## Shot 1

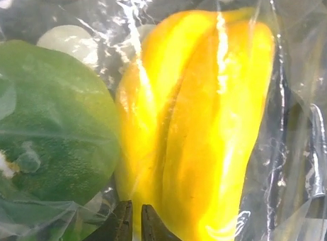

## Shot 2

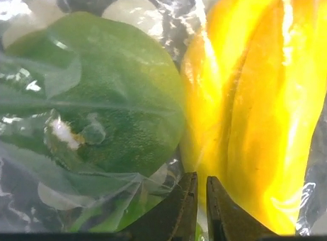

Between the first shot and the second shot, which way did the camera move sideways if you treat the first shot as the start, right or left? Left
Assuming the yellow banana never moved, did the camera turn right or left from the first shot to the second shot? Left
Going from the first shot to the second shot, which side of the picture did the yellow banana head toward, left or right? Right
